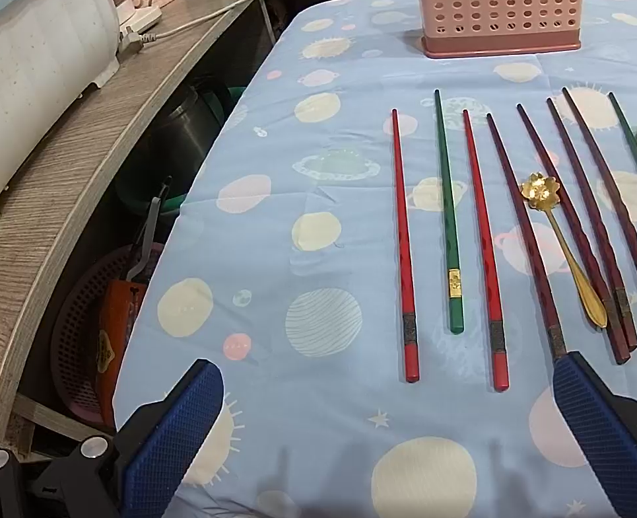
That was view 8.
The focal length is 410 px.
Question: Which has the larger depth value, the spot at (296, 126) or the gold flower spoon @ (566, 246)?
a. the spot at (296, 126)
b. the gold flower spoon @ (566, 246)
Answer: a

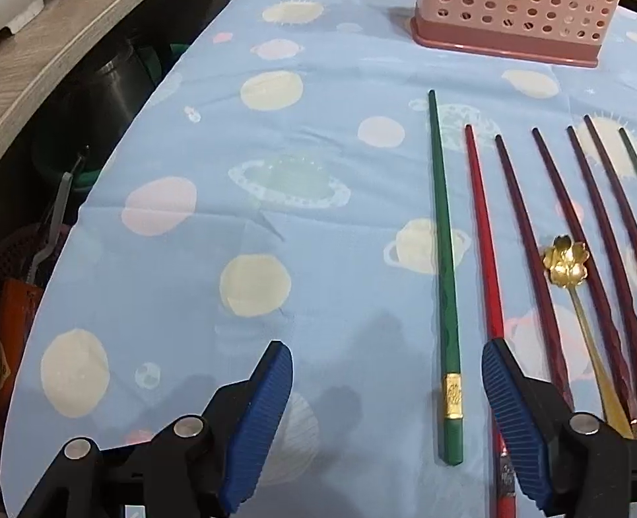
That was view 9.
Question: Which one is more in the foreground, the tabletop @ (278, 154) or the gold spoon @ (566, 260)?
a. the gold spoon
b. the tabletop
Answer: a

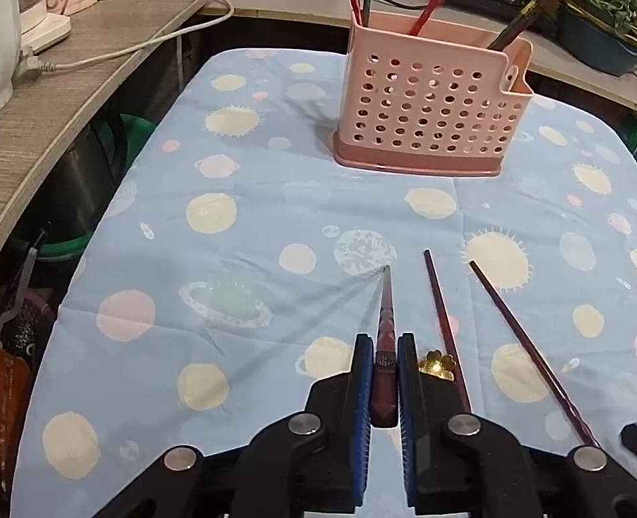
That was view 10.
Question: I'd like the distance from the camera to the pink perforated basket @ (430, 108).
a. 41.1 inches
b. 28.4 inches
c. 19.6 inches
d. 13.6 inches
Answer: d

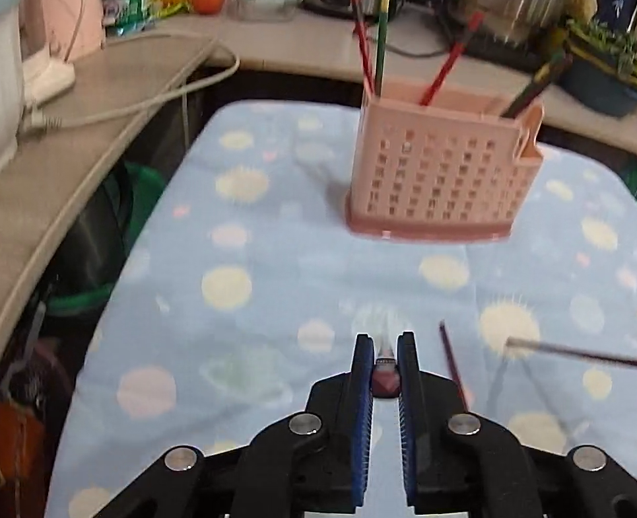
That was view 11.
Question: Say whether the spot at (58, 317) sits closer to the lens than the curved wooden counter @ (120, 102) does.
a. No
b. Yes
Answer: a

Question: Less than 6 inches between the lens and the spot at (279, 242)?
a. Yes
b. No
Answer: b

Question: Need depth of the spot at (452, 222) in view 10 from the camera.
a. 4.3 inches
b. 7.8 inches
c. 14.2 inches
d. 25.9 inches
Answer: c

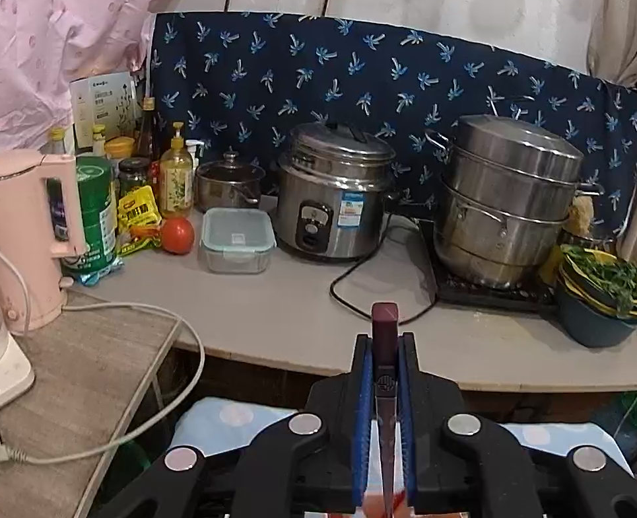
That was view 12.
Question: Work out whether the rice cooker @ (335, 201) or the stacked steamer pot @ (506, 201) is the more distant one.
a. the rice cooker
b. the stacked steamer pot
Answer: a

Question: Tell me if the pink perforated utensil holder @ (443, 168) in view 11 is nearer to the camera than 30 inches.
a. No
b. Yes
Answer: b

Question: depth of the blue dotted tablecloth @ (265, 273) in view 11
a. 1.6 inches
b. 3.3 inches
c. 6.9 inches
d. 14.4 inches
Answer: d

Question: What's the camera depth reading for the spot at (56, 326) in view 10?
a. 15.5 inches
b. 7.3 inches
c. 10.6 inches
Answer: c

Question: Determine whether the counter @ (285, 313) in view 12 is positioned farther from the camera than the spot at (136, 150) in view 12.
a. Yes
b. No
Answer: b

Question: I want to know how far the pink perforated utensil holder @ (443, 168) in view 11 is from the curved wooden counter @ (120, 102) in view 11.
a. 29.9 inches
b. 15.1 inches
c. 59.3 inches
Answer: b

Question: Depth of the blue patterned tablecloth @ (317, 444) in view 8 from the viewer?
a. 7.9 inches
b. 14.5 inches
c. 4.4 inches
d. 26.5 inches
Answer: a

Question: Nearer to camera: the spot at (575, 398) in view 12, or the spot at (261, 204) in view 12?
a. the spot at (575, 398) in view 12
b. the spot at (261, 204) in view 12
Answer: a

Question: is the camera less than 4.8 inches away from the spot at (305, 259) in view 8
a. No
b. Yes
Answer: a

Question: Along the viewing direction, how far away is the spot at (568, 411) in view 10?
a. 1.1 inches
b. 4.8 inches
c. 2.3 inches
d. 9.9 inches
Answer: d

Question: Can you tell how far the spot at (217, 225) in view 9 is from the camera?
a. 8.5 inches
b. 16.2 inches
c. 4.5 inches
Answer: a

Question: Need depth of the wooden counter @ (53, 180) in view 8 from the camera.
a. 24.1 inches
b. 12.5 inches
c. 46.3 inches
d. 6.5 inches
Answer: b

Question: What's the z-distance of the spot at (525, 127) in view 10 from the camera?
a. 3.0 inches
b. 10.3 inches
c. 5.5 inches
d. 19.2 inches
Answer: d

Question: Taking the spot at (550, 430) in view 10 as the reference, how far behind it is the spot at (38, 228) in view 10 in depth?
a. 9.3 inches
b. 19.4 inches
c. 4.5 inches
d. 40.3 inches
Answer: a

